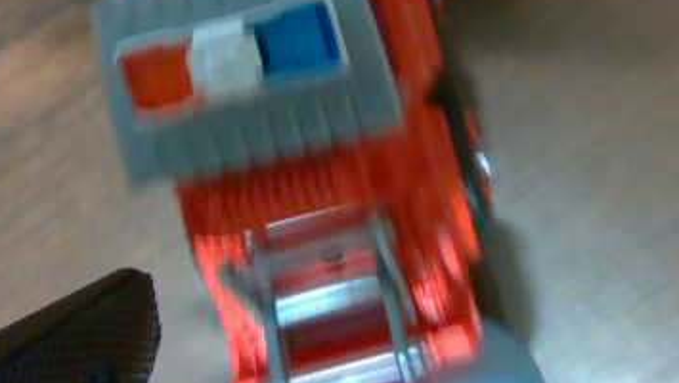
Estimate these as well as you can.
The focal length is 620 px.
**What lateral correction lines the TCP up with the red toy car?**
2.0 centimeters left.

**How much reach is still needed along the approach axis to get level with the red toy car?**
0.5 centimeters.

